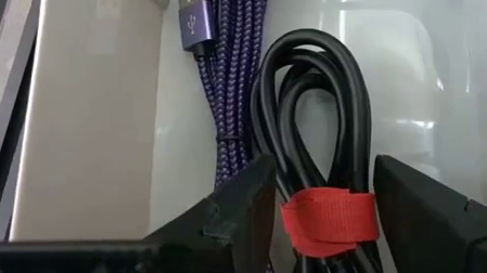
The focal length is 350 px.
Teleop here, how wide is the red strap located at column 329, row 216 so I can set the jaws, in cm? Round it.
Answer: 2
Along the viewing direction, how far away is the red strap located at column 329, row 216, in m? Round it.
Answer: 0.10
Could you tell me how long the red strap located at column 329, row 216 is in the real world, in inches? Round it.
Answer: 1
